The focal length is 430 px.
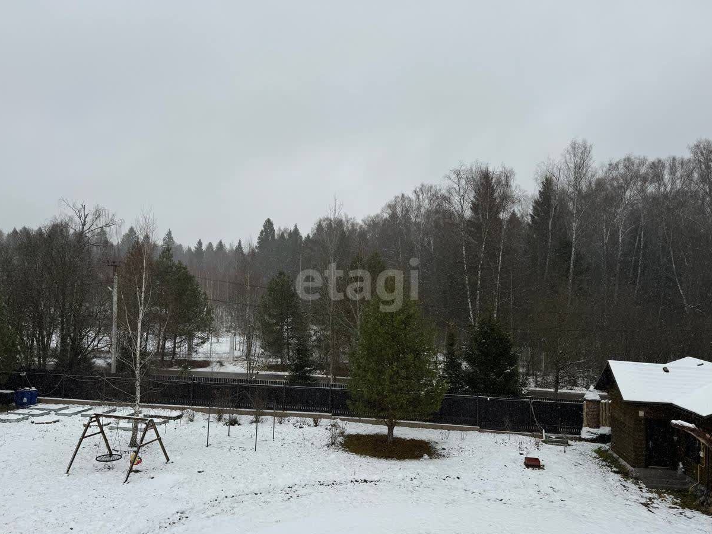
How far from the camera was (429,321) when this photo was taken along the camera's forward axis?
25022 millimetres

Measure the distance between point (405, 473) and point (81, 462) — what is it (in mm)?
9447

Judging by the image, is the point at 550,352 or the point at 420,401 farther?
the point at 550,352

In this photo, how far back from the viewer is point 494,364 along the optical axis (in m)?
18.8

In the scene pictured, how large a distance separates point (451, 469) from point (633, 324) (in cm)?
1887

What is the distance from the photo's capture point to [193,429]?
15933 mm

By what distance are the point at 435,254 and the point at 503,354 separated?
20.3 meters

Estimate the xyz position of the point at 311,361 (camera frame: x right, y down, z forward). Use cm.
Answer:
(-242, 517, 2339)

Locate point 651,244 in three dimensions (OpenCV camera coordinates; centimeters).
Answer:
(2544, -191, 3645)

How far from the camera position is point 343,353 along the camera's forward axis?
97.1ft

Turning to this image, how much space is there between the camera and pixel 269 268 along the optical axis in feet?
200

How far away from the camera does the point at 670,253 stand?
3354 centimetres

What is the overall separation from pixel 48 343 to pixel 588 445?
29204 millimetres

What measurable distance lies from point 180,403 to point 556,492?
1519 cm

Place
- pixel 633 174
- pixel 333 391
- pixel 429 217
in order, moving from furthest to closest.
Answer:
pixel 429 217 → pixel 633 174 → pixel 333 391

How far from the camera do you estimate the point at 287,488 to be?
1124 centimetres

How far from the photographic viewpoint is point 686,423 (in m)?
11.3

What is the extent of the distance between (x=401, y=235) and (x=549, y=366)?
22404mm

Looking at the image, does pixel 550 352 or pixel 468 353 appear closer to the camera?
pixel 468 353

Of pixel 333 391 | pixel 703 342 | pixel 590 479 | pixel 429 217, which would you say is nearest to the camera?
pixel 590 479

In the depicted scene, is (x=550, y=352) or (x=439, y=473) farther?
(x=550, y=352)

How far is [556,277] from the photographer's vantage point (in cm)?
3207

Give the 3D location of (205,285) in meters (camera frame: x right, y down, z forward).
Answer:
(-22.11, 2.67, 62.72)
